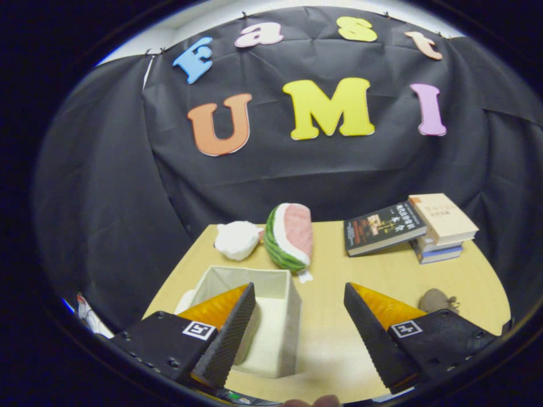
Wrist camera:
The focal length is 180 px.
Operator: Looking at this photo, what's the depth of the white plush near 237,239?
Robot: About 57 centimeters.
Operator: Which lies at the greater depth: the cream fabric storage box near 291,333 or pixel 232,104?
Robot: Pixel 232,104.
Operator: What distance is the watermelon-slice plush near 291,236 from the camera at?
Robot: About 50 centimeters.
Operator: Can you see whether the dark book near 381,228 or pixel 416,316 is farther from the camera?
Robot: The dark book near 381,228.
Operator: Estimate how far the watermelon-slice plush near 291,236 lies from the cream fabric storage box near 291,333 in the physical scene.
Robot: About 30 centimeters.
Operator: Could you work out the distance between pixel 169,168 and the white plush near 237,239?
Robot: About 65 centimeters.
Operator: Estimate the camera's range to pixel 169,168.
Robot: About 88 centimeters.
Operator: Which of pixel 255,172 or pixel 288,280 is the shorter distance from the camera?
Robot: Pixel 288,280.
